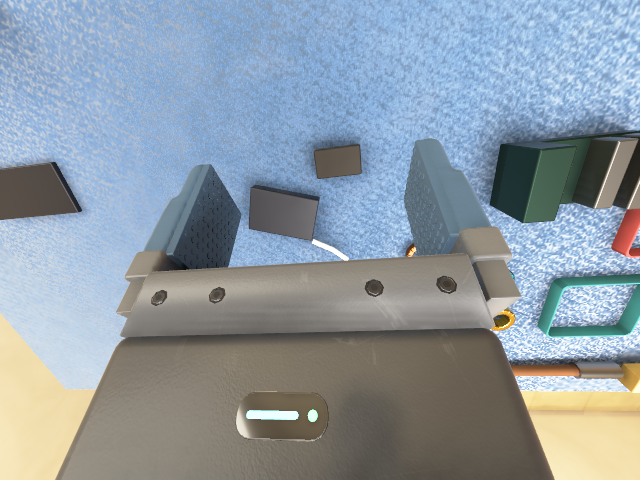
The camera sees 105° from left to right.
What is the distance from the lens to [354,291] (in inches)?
2.50

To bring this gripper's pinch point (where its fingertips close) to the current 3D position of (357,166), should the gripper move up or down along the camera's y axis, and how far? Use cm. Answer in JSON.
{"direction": "up", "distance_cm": 5.8}

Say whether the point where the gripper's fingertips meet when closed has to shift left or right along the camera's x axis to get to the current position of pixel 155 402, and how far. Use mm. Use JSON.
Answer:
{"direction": "left", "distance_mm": 34}

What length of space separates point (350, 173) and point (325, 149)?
41 millimetres

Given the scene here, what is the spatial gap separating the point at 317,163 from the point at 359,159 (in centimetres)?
5.0

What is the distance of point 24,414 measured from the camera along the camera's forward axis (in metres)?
1.345

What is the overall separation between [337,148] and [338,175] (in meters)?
0.031

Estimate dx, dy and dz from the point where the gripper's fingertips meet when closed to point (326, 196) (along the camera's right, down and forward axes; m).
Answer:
(0.012, -0.028, 0.200)

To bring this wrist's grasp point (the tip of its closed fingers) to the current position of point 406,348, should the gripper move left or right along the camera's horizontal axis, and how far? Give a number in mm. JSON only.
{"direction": "right", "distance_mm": 22}

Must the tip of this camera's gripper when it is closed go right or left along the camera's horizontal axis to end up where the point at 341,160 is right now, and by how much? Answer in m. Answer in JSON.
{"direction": "right", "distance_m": 0.028}

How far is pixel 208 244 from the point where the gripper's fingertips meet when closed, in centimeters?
6.0

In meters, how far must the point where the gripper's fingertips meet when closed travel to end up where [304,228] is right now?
0.204

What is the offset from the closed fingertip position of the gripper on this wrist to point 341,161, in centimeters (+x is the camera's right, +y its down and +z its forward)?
(2.8, -6.3, 16.2)

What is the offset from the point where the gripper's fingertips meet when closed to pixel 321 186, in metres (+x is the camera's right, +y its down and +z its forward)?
(0.005, -0.041, 0.195)

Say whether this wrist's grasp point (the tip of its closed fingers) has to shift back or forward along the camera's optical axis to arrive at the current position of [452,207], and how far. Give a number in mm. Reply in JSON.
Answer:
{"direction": "back", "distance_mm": 46}

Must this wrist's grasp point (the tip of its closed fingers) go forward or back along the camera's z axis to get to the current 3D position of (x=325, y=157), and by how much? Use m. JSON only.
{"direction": "forward", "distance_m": 0.161}

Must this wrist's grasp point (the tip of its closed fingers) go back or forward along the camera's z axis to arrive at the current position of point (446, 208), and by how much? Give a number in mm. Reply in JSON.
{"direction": "back", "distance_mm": 45}

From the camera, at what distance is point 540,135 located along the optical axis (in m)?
0.278

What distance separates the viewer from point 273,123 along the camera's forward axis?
0.295m

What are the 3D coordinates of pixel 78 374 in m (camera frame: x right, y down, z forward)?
(-0.543, 0.302, 0.549)
